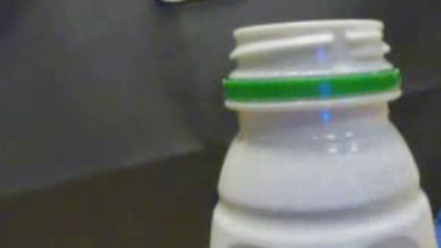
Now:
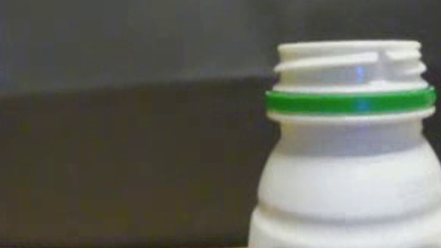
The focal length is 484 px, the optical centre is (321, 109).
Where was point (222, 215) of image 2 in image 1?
out of view
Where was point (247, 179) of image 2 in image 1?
[201, 234]
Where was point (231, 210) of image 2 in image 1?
out of view
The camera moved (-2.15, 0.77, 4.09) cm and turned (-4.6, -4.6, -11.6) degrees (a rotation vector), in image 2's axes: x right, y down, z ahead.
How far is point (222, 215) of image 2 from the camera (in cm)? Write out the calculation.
In image 1: out of view, so can't triangulate
Depth ≈ 19.7 cm
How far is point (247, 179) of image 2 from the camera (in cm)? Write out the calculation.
In image 1: (201, 234)
Lens distortion: too large to triangulate
Depth ≈ 19.7 cm
